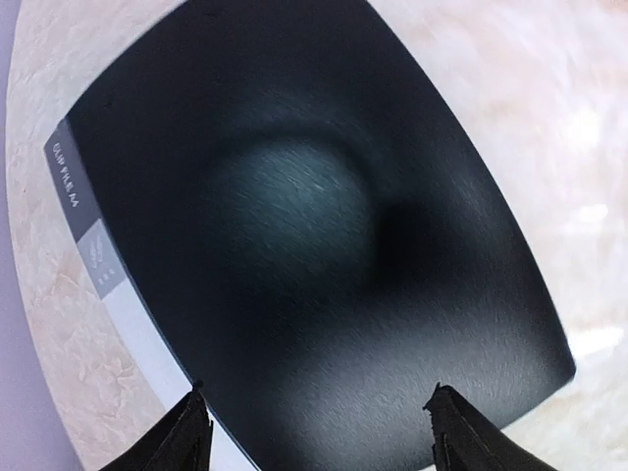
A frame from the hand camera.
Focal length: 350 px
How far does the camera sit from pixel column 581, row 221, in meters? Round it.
About 0.15 m.
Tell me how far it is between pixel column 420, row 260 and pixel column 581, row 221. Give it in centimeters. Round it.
About 10 cm.
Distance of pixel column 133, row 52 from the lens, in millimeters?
About 183 mm.
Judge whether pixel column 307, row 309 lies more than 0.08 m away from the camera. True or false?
True.
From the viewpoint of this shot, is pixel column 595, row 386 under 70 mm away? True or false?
False.
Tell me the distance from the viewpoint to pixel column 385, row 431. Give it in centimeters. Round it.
About 18 cm.
